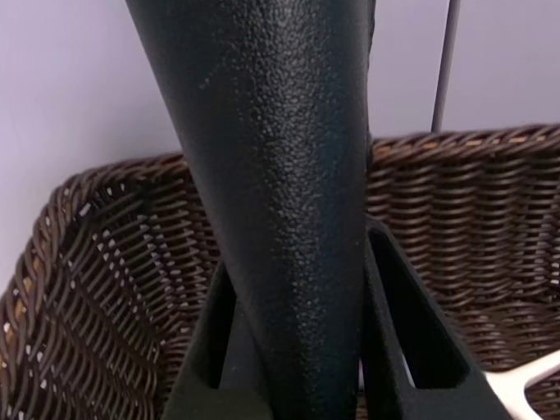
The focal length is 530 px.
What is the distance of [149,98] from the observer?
242 millimetres

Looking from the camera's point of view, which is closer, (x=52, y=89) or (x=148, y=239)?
(x=52, y=89)

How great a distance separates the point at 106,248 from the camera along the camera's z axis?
24.5 cm

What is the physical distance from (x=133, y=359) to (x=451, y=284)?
0.564 feet

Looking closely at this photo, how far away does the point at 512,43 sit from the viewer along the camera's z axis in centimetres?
23.2

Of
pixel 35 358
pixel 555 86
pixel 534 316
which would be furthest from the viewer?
pixel 534 316

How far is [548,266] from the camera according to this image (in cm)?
28.9

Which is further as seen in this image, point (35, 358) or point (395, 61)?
point (395, 61)

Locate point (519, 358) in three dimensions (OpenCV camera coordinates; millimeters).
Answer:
(120, 75, 267)

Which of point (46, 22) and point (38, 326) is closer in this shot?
point (38, 326)

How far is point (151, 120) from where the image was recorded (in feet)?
0.815

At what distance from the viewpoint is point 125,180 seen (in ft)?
0.811

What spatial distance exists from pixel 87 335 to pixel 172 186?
0.079 meters

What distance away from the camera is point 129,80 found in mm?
235

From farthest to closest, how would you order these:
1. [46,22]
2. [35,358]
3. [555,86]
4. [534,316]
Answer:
[534,316] → [555,86] → [46,22] → [35,358]

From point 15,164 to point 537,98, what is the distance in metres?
0.252

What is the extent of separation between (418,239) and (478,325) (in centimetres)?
5.9

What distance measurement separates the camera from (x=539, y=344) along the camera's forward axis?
27.2 cm

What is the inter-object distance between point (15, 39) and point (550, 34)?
0.739 feet

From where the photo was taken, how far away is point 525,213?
270 millimetres

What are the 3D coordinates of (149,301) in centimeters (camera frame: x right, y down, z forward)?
(-6.8, 4.8, 27.2)

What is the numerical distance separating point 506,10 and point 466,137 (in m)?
0.057

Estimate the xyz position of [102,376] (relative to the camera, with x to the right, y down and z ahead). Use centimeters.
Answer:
(-7.6, 7.1, 22.0)
